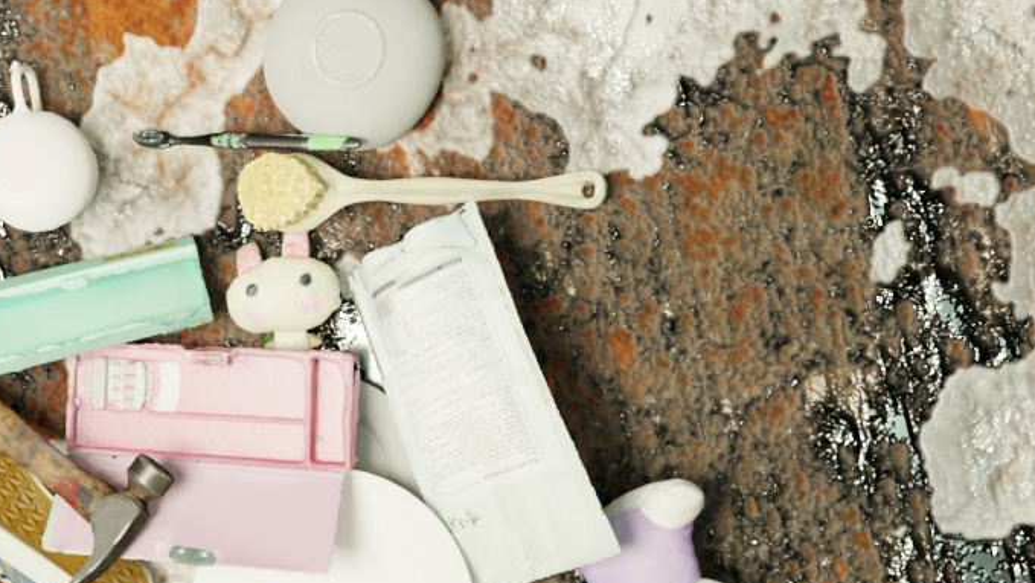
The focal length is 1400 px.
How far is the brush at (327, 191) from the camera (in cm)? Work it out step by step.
Edges: (238, 191), (606, 191)
Physical span parallel to the image plane ≈ 27.1 cm
Span in the image = 606 − 238 = 368 px
Distance = focal length × physical span / span in the image = 1400 × 27.1 / 368 = 103.1 cm
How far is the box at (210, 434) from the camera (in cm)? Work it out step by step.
Edges: (66, 450), (355, 450)
Physical span parallel to the image plane ≈ 22.0 cm
Span in the image = 355 − 66 = 289 px
Distance = focal length × physical span / span in the image = 1400 × 22.0 / 289 = 106.6 cm
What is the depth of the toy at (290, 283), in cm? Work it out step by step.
Edges: (284, 232), (284, 350)
Physical span parallel to the image plane ≈ 8.9 cm
Span in the image = 350 − 232 = 118 px
Distance = focal length × physical span / span in the image = 1400 × 8.9 / 118 = 105.6 cm
